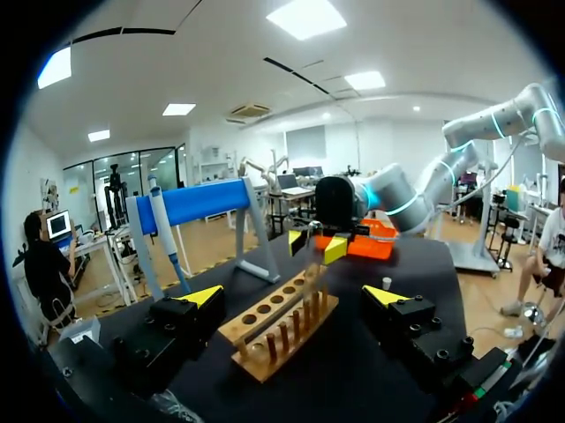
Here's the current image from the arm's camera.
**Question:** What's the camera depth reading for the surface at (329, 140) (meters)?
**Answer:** Estimated at 5.19 m.

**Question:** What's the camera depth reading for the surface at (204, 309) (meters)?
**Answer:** Estimated at 0.08 m.

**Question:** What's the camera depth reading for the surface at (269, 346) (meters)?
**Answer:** Estimated at 0.22 m.

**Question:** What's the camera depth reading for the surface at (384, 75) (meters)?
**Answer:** Estimated at 2.04 m.

